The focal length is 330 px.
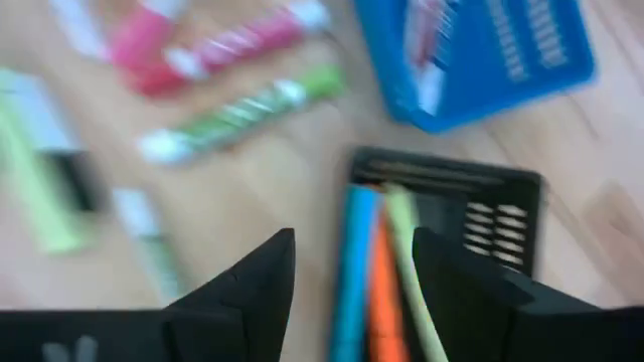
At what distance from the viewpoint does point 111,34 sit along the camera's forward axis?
0.637 feet

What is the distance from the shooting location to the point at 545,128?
0.791 feet

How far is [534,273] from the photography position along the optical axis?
17.7cm

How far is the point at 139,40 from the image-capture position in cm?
18.9

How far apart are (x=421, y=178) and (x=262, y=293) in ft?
0.469

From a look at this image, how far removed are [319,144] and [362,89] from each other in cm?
4.7

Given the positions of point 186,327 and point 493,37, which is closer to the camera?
point 186,327

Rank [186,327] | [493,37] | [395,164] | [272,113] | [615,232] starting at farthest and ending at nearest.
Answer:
1. [615,232]
2. [493,37]
3. [272,113]
4. [395,164]
5. [186,327]

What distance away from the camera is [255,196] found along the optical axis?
206 millimetres

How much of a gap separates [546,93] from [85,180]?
10.37 inches

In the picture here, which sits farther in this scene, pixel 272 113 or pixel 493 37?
pixel 493 37

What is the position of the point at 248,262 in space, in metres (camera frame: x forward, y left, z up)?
(0.079, 0.018, -0.019)

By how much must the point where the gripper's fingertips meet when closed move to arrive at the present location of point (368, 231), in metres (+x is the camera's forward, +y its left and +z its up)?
(0.073, -0.014, -0.008)

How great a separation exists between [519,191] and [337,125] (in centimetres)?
11.5

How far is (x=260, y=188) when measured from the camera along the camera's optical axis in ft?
0.677

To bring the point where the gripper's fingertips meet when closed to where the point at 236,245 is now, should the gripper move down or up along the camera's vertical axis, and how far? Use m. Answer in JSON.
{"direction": "down", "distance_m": 0.020}

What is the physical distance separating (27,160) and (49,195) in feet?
0.071

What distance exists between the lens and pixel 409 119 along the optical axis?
19.2 centimetres

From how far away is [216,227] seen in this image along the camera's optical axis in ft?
0.661

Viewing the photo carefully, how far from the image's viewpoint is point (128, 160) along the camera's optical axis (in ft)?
0.636

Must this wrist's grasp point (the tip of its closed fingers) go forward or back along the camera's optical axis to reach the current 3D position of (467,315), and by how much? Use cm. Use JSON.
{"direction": "back", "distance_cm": 3.6}

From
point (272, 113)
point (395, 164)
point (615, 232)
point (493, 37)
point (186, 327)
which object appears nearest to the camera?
point (186, 327)

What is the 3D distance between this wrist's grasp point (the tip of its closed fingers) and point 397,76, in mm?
105

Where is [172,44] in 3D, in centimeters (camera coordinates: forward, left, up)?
(19.9, 9.3, 8.6)

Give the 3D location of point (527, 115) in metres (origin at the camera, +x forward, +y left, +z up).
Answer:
(0.238, -0.150, 0.050)

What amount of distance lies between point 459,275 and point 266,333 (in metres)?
0.046

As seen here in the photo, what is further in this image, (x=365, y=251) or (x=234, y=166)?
(x=234, y=166)
